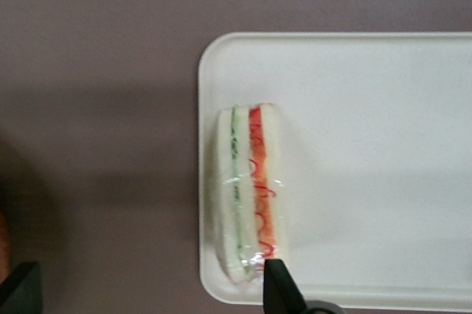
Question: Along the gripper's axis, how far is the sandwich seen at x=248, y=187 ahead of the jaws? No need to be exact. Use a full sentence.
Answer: Only counting the approach direction, the sandwich seen at x=248, y=187 is forward of the fingertip plane by 0.14 metres.

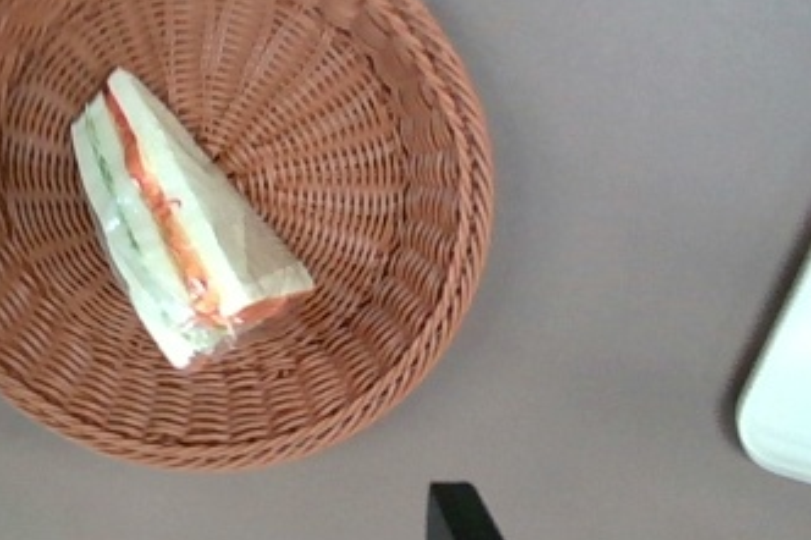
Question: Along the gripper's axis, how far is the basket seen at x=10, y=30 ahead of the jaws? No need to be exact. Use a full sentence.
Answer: Only counting the approach direction, the basket seen at x=10, y=30 is forward of the fingertip plane by 0.32 metres.

